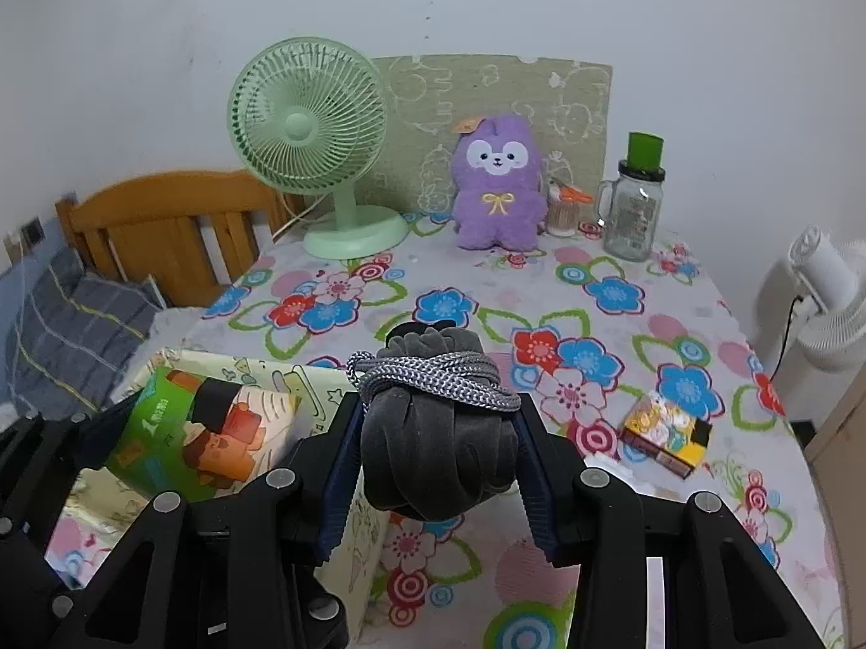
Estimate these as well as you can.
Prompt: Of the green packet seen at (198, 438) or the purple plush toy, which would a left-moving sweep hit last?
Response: The green packet

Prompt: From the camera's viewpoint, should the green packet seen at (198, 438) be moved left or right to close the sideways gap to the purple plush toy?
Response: Right

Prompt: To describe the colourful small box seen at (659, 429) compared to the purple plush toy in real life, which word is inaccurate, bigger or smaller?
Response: Bigger

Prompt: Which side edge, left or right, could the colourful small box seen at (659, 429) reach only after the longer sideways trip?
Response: Left

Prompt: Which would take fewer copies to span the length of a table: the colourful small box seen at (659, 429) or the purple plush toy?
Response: The purple plush toy

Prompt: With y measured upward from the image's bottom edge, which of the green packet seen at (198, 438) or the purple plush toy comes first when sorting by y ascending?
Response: The green packet

